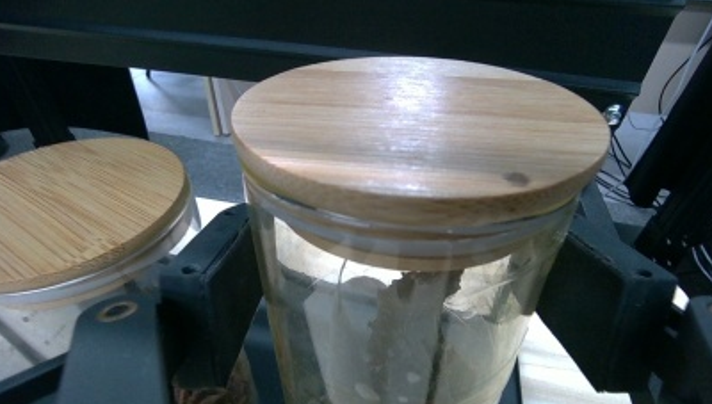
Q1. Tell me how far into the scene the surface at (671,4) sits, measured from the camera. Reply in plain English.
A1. Around 0.131 m.

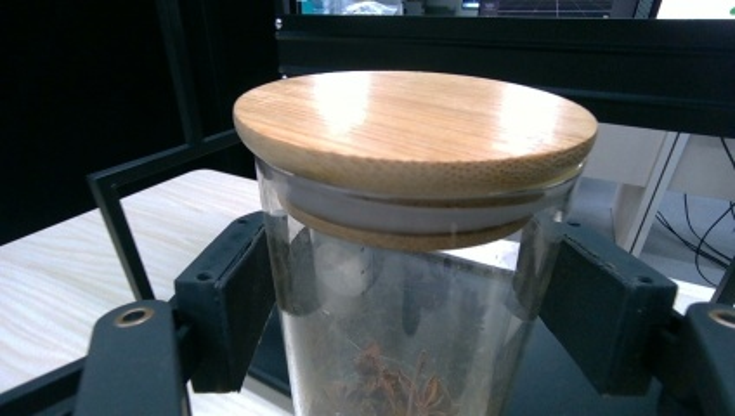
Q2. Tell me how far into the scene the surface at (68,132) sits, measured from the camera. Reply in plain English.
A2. Around 0.981 m.

